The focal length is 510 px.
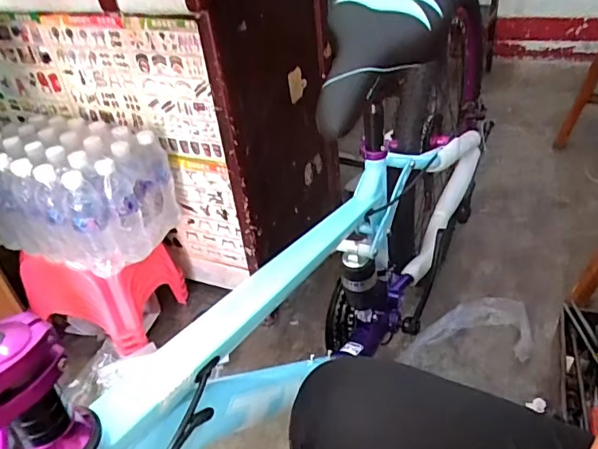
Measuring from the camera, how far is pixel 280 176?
116.1 centimetres

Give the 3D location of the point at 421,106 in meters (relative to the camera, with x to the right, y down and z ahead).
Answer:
(0.219, -0.211, 0.903)

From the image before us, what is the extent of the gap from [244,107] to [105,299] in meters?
0.476

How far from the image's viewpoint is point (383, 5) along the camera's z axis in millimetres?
732

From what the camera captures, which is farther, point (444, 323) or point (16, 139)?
point (444, 323)

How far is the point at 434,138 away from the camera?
110.4 centimetres

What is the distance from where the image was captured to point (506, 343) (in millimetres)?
1108

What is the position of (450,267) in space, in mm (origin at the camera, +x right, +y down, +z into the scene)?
(387, 109, 1290)

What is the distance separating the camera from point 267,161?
1.106 metres

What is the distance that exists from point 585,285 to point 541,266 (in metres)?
0.246

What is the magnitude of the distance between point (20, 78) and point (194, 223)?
1.584 ft

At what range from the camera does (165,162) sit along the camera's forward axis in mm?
1032

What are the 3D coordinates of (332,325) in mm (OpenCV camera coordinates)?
(60, 182, 924)

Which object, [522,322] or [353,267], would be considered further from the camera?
[522,322]

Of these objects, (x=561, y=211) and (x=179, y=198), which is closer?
(x=179, y=198)

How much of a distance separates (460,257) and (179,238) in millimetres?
710

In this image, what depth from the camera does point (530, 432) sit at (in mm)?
405

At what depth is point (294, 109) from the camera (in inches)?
42.61

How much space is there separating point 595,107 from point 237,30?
55.54 inches

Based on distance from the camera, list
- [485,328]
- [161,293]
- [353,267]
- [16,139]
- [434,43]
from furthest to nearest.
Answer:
[161,293] > [485,328] > [16,139] > [353,267] > [434,43]

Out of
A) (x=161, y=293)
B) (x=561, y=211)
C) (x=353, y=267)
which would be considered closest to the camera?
(x=353, y=267)

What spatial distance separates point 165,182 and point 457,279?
732 mm

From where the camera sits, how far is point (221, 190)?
3.562 feet
